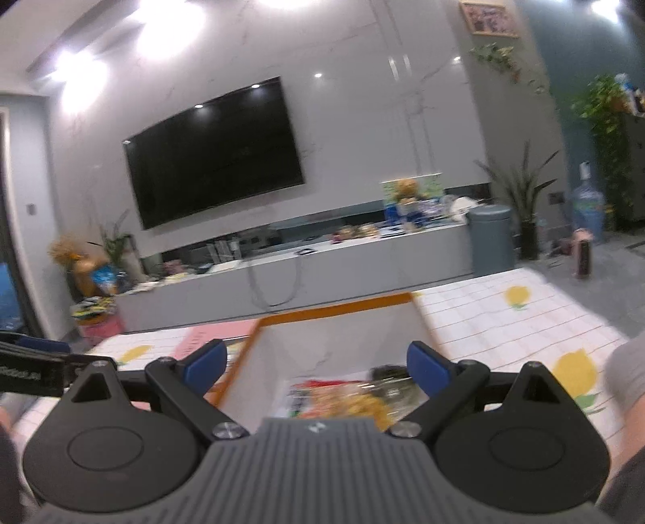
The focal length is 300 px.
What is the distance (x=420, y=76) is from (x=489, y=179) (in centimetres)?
79.0

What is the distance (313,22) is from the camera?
1.45 m

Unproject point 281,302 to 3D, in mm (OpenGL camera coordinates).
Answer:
(-208, -174, -1736)

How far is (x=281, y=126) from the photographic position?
159.5 cm

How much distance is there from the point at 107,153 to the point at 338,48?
183.1cm

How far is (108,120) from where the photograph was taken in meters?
1.71

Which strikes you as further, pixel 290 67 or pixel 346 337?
pixel 290 67

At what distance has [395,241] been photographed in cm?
158.4

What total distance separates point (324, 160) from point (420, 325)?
1571mm

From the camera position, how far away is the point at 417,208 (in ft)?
5.40

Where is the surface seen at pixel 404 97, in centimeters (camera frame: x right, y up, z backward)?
(52.6, 105.7, -157.1)

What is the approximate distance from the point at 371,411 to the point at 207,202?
177.2 cm

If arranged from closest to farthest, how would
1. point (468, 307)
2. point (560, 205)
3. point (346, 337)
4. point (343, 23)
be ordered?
point (346, 337) < point (468, 307) < point (343, 23) < point (560, 205)

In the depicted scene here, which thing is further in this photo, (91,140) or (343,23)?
(91,140)

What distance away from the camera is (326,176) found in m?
1.75

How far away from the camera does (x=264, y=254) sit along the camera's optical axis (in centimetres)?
185.9

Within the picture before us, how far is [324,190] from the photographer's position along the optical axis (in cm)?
178.5

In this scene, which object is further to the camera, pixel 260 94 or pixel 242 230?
pixel 242 230

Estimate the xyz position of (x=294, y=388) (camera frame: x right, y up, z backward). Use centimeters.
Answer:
(-3.2, -16.1, -39.8)

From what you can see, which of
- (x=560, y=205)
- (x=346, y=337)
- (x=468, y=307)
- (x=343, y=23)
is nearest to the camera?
(x=346, y=337)

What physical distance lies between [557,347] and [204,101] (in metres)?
2.09

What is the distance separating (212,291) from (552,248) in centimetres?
219.0

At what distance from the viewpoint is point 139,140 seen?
1.67m
